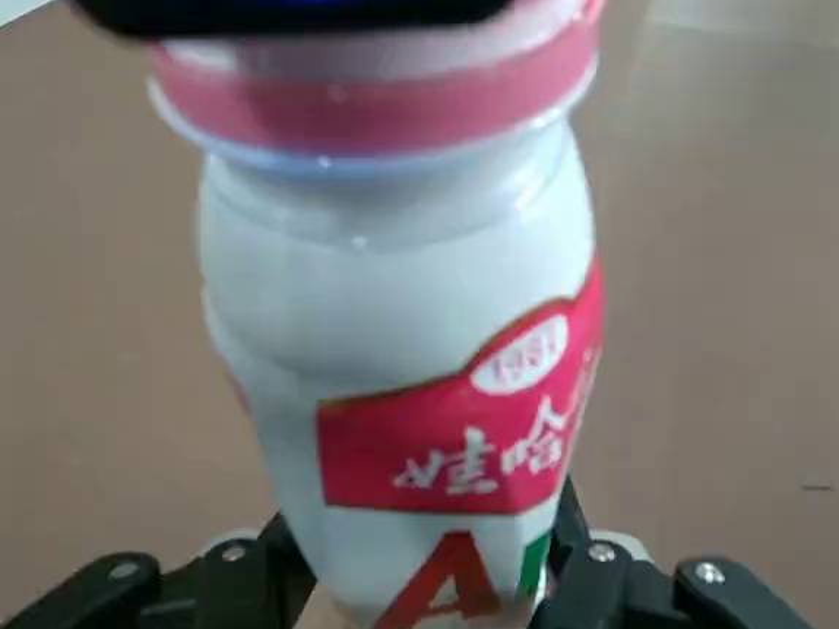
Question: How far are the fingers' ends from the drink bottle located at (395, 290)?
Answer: My estimate: 115 mm.

